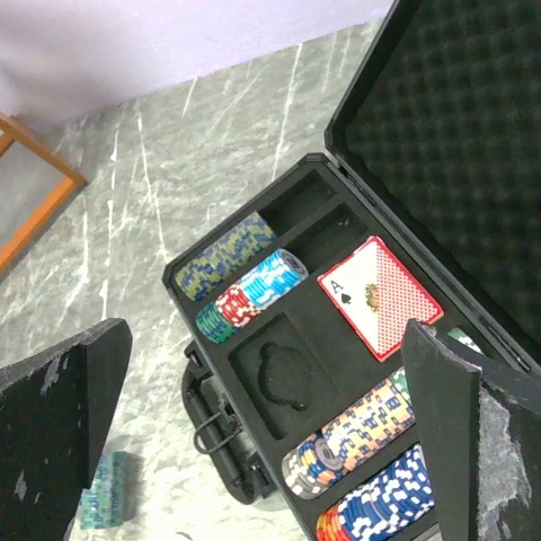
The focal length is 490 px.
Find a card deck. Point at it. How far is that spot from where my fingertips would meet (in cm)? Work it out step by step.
Where the fingertips would meet: at (265, 329), depth ≈ 14.9 cm
Card deck: at (379, 298), depth ≈ 41.1 cm
Ahead = object depth − fingertip depth = 41.1 − 14.9 = 26.2 cm
Right of the fingertips ≈ 8.6 cm
Down from the fingertips ≈ 0.6 cm
Total distance = √(ahead² + right² + down²) = √(26.2² + 8.6² + 0.6²) = 27.6 cm
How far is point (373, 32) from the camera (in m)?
0.588
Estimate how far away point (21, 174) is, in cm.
70.9
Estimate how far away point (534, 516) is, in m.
0.073
